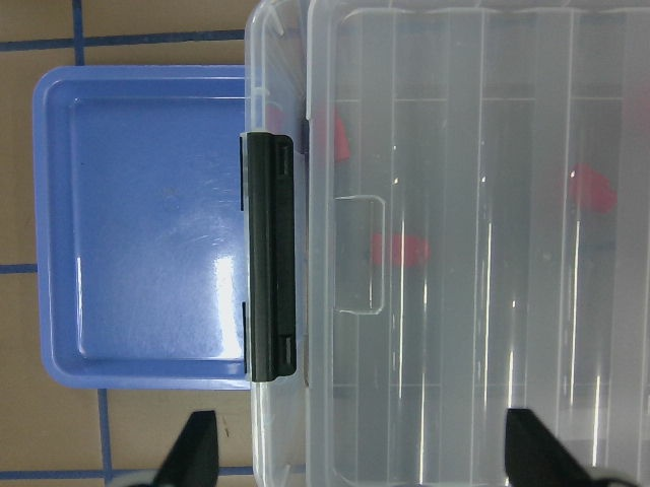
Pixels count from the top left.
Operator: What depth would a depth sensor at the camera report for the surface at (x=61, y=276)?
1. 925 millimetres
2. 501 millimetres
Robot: 2
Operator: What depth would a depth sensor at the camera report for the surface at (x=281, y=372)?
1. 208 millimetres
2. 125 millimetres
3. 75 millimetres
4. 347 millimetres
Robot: 4
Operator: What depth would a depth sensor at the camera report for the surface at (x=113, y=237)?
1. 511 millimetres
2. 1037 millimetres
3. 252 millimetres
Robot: 1
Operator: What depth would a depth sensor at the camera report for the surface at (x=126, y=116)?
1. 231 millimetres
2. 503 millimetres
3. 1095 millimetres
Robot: 2
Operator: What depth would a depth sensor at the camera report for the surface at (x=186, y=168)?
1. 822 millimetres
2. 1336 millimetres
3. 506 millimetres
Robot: 3
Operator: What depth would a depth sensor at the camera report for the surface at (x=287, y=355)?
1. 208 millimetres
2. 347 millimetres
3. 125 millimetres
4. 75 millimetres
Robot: 2
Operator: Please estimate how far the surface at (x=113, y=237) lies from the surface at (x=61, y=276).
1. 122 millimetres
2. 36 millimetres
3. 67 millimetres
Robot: 3
